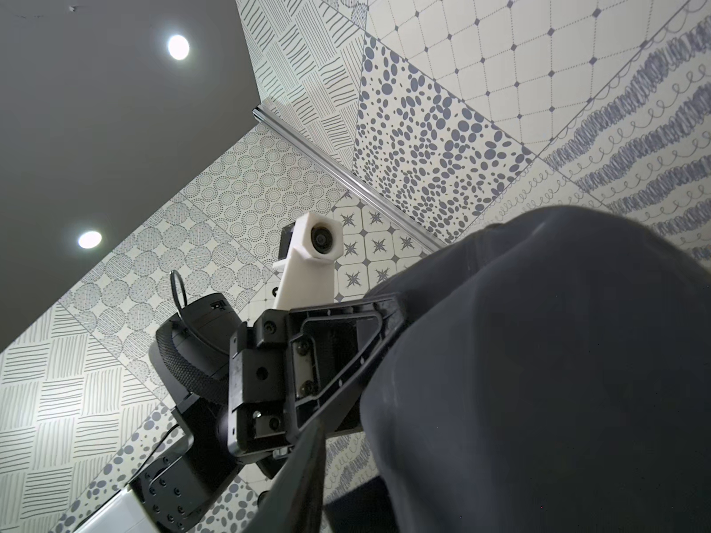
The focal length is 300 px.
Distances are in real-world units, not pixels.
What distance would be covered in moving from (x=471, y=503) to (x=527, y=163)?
512 millimetres

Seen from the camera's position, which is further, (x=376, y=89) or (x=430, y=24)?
(x=376, y=89)

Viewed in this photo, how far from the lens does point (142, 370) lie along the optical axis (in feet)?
2.31

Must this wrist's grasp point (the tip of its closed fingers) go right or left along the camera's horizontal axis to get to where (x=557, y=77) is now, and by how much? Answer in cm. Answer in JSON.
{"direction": "right", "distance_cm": 24.1}

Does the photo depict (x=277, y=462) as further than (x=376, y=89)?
No

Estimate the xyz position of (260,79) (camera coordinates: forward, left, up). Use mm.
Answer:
(799, 249, 464)

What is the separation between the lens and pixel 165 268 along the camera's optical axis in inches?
30.16

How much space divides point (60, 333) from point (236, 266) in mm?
391

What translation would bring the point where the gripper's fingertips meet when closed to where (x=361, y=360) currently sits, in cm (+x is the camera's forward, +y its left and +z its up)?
(5.0, 0.3, 0.7)

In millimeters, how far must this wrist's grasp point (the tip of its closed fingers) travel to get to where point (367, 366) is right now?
44

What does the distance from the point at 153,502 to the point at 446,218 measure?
666mm

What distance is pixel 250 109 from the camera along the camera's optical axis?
34.68 inches

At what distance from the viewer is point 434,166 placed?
608mm

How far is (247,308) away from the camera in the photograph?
754 millimetres

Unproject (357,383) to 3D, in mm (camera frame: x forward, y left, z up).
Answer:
(142, -1, -51)

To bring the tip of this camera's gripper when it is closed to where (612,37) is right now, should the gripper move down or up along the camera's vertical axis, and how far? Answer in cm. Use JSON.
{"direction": "up", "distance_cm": 26.9}

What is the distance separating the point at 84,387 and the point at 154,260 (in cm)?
28.6

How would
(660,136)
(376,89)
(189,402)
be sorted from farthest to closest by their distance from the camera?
1. (376,89)
2. (660,136)
3. (189,402)

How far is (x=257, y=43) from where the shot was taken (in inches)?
27.45

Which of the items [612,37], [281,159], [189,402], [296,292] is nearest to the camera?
[296,292]

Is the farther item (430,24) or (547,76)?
(430,24)

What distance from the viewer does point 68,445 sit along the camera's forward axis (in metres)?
0.66

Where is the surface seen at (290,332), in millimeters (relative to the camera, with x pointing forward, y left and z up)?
(175, 37, -35)

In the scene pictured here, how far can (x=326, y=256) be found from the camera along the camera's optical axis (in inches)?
8.68

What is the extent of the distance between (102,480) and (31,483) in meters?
0.13

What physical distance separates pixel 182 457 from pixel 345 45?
59.6 cm

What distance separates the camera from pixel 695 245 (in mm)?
378
